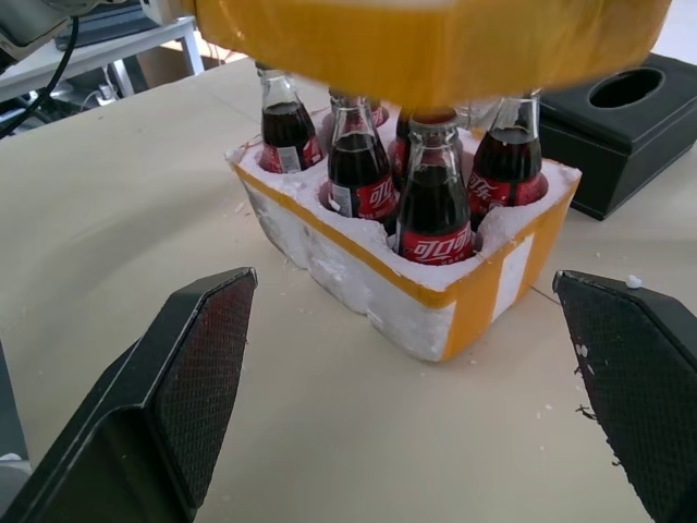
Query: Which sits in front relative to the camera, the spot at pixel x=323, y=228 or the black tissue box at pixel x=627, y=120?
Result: The spot at pixel x=323, y=228.
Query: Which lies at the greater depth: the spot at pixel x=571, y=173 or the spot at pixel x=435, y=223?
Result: The spot at pixel x=571, y=173.
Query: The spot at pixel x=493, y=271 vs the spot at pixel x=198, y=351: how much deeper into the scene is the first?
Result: 8.3 inches.
